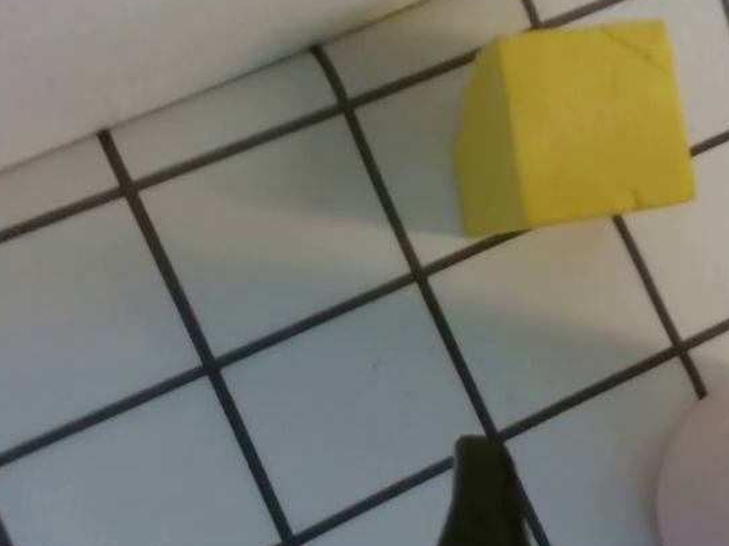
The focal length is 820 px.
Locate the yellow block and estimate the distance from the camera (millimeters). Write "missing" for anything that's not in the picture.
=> [574, 120], 183 mm
